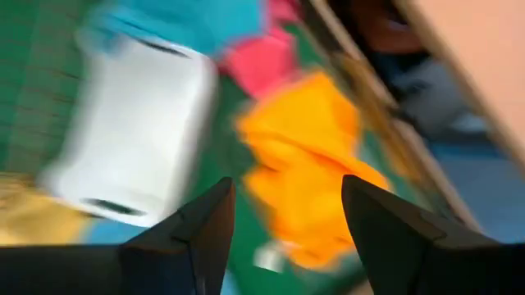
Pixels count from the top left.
Does reaching the soft orange microfiber towel seen at x=299, y=128 mean moving the hand left or right?
Right.
How far does the blue towel seen at x=203, y=24 sit from the gripper fingertips?
259 mm.
Camera-to-soft orange microfiber towel seen at x=299, y=128 range?
268 mm.
